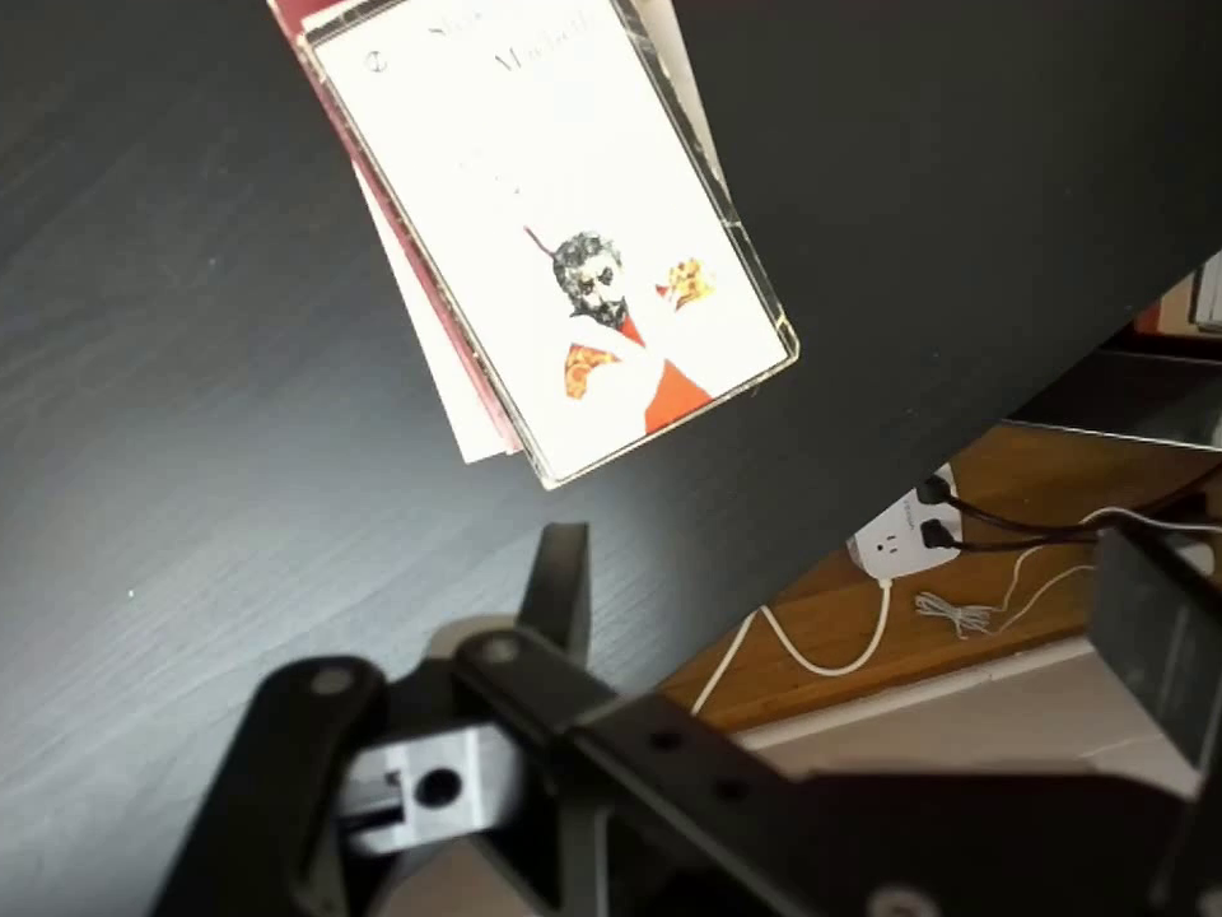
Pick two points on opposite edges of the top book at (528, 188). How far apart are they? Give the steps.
Actual size ≈ 12.4 cm
Edge pixels: (401, 250), (687, 112)
Size in pixels = √((687 - 401)² + (250 - 112)²) = 318 px
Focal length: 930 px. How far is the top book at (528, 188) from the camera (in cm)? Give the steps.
Depth = focal length · actual size / size in pixels = 930 · 12.4 / 318 = 36.3 cm
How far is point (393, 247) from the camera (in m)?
0.36
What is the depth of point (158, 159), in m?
0.35
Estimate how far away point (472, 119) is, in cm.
35.4
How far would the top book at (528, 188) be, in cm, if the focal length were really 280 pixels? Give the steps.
Depth = focal length · actual size / size in pixels = 280 · 12.4 / 318 = 10.9 cm
